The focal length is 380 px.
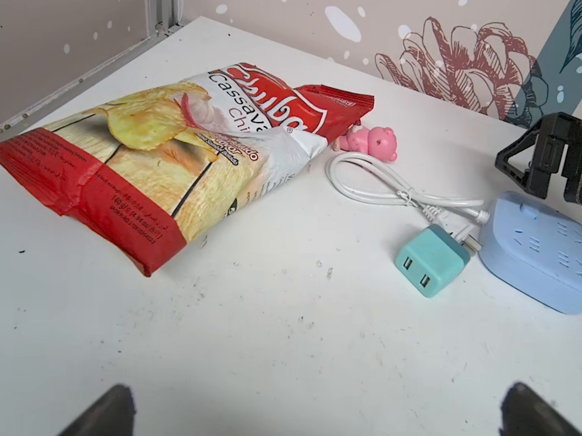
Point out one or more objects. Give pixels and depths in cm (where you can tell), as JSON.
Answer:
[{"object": "teal plug", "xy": [431, 259], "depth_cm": 29.0}, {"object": "light-blue socket block", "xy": [542, 257], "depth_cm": 30.8}, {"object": "white cable", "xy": [385, 191]}]

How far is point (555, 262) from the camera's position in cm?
30.6

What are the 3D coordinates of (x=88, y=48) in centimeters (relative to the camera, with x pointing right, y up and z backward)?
(-25.6, 20.3, -48.3)

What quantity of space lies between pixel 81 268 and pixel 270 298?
127 mm

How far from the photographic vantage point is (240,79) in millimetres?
395

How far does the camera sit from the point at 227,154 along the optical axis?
0.916 ft

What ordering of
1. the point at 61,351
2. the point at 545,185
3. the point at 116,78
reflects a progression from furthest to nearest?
the point at 116,78 > the point at 545,185 > the point at 61,351

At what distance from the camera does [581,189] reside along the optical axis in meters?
0.284

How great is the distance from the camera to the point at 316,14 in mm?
543

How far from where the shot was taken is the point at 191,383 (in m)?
0.229

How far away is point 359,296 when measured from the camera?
28.9 cm

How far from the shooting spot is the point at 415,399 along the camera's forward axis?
0.802ft

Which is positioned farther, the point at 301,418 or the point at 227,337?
the point at 227,337

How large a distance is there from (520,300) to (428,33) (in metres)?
0.377

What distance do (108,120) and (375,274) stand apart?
23.4cm

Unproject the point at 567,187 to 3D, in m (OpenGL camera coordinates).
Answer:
(0.227, 0.024, -0.294)

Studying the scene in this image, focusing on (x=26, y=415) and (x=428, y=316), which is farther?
(x=428, y=316)
